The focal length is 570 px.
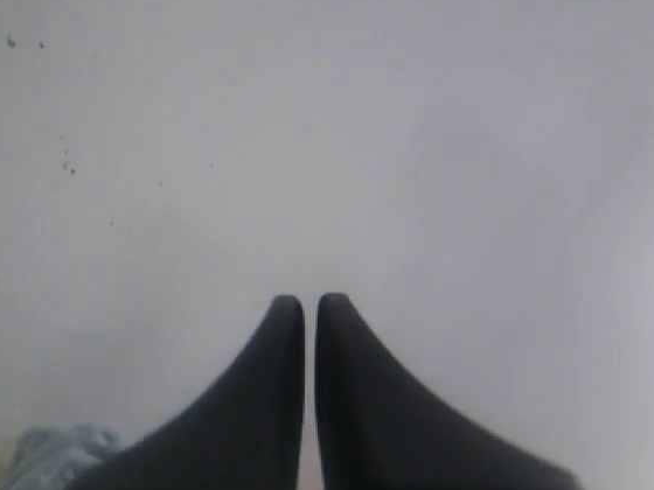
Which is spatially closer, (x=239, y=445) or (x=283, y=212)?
(x=239, y=445)

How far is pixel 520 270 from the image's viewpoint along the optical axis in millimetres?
842

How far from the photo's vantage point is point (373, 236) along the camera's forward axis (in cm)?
78.9

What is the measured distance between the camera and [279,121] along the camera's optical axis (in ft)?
2.34

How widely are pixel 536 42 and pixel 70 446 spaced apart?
700 millimetres

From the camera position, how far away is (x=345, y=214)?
0.77 metres

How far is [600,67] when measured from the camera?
75.5 centimetres

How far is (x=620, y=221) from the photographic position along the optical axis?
0.83 meters

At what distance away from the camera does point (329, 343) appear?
9.9cm

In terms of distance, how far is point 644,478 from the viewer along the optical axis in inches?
37.91

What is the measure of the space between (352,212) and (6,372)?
1.478 ft

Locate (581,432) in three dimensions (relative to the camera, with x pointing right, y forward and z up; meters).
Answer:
(0.397, 0.942, -0.292)

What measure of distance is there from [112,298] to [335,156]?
1.071 feet

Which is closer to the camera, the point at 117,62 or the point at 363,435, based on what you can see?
the point at 363,435

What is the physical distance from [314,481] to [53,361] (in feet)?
1.28

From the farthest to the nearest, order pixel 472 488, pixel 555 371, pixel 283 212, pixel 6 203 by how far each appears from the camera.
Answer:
pixel 555 371 → pixel 283 212 → pixel 6 203 → pixel 472 488

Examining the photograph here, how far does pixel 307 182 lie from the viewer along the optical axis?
74.2 cm

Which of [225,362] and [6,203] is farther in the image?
[225,362]

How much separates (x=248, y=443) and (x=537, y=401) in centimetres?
92.3

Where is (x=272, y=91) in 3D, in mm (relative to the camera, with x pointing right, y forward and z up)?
(-67, 701, 190)

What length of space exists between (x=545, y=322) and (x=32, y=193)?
70.7 centimetres

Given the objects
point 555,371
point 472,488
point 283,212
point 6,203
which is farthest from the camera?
point 555,371

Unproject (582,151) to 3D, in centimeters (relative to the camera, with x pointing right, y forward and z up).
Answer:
(34.4, 78.6, 12.8)
